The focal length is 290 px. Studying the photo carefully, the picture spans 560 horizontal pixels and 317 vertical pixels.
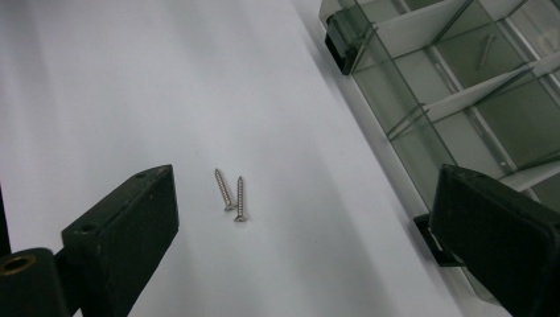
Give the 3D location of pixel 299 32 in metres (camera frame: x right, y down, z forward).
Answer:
(0.013, -0.083, 0.188)

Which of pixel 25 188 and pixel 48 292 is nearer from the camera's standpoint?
pixel 48 292

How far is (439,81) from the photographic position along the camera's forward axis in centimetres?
18.2

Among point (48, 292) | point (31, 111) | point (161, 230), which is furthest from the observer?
point (31, 111)

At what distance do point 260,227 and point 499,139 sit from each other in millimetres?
151

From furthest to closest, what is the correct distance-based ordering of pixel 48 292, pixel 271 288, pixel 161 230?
pixel 271 288
pixel 161 230
pixel 48 292

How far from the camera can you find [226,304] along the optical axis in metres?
0.139

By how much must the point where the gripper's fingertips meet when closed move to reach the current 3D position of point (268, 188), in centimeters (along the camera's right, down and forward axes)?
(-1.5, 1.0, 4.4)

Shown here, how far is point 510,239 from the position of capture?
0.063 meters

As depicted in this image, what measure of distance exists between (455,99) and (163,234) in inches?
5.41

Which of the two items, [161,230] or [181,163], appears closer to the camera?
[161,230]

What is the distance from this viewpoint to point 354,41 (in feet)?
0.486

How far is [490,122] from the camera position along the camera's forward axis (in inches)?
6.79

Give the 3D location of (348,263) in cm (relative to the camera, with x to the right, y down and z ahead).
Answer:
(3.5, 5.4, 14.7)

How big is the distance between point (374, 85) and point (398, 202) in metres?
0.066

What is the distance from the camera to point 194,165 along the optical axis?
0.158 metres

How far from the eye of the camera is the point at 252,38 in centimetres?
18.4

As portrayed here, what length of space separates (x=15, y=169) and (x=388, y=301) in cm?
20.7

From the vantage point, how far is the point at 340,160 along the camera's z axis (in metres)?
0.163

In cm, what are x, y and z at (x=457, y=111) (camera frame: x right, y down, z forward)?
(11.0, -2.9, 17.6)

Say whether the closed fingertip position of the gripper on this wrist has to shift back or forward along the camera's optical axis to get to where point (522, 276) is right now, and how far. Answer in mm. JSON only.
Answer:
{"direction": "back", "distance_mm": 52}

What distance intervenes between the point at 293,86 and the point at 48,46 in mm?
153

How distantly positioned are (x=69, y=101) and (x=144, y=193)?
134mm

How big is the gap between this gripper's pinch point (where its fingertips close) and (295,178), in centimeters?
4.7

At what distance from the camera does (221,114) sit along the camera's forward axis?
16.8 centimetres

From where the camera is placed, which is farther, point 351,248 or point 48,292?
point 351,248

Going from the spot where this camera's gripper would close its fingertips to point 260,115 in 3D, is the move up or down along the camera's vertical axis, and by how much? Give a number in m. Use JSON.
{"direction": "up", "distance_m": 0.032}
